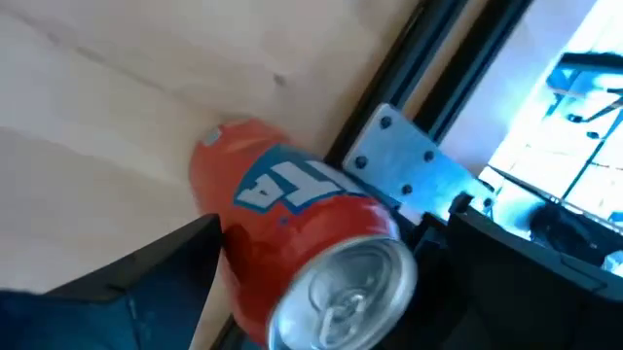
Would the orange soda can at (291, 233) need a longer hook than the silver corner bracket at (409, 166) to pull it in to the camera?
no
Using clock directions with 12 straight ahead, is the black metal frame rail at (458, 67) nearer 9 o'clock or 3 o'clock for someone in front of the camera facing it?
9 o'clock
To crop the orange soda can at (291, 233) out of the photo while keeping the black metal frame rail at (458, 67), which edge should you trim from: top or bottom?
bottom
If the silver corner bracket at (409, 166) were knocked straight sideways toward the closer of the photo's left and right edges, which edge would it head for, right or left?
right
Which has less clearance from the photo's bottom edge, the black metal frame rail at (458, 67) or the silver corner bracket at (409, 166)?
the silver corner bracket
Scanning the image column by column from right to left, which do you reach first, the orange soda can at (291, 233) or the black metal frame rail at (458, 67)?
the black metal frame rail
